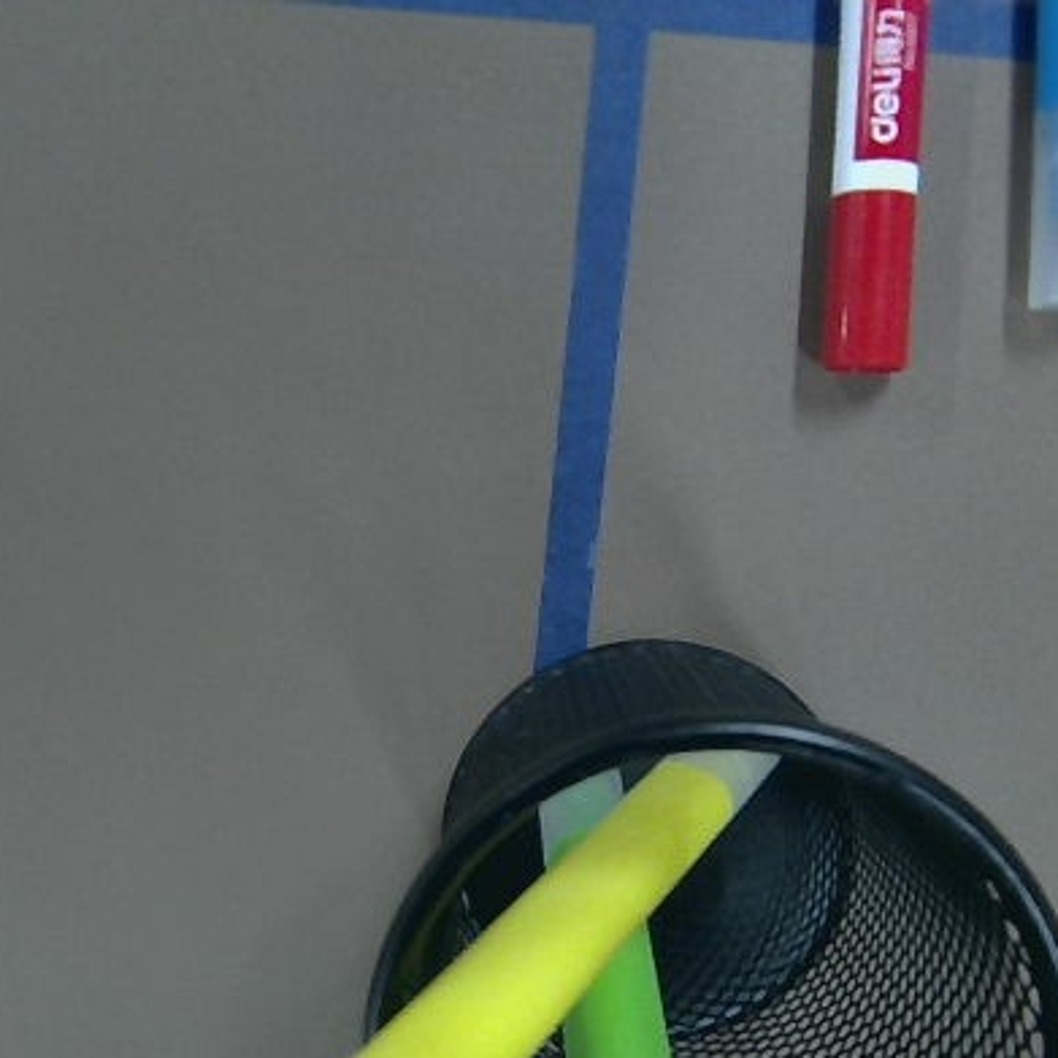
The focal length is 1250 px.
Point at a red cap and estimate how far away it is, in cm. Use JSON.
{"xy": [869, 255], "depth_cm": 22.5}
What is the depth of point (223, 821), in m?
0.25
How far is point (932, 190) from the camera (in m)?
0.23
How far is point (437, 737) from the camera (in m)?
0.25
